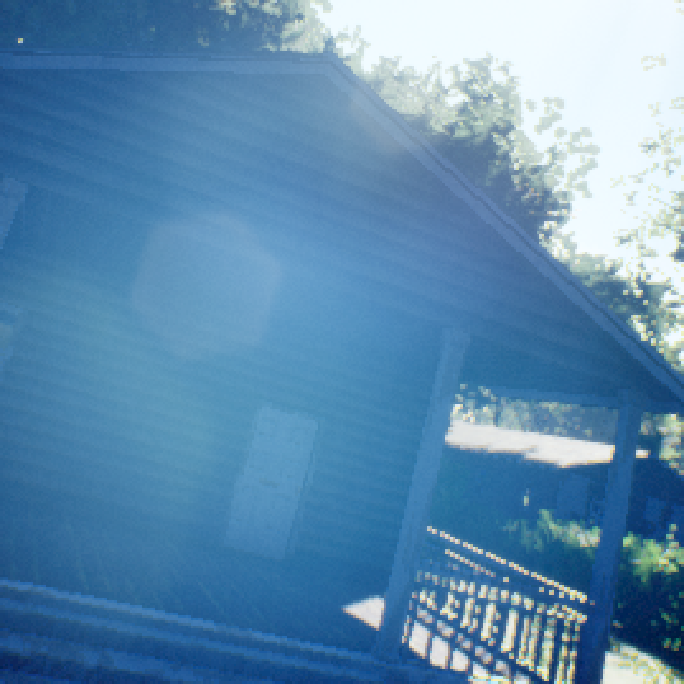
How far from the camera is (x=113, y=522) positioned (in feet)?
41.7

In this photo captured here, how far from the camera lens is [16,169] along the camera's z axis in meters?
7.60

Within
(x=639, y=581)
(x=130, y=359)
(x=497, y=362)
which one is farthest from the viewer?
(x=639, y=581)

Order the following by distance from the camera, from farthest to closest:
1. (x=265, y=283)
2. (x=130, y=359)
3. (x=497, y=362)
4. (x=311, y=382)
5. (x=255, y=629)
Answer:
(x=311, y=382)
(x=130, y=359)
(x=497, y=362)
(x=265, y=283)
(x=255, y=629)

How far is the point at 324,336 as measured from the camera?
538 inches

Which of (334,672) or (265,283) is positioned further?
(265,283)

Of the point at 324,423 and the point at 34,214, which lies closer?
the point at 34,214

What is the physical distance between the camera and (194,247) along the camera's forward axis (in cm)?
864

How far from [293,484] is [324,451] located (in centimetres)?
72

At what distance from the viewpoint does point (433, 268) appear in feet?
30.3

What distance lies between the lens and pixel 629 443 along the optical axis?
33.4 feet

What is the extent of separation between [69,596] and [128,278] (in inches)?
238

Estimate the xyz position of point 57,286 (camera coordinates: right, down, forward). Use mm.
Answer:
(-4394, -925, 12484)

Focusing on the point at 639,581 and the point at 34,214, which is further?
the point at 639,581

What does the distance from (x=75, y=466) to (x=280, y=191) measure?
6250mm

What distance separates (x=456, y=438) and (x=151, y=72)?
49.7 m

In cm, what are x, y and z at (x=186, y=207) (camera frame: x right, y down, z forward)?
(-160, -142, 821)

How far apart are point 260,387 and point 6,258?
4.49 m

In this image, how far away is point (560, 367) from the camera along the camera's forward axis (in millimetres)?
10002

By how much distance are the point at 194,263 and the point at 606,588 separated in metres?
5.98

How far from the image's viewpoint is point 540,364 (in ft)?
33.6

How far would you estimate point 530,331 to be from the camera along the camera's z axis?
31.8ft

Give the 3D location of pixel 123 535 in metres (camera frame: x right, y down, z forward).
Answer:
(-3.05, 2.54, 11.97)
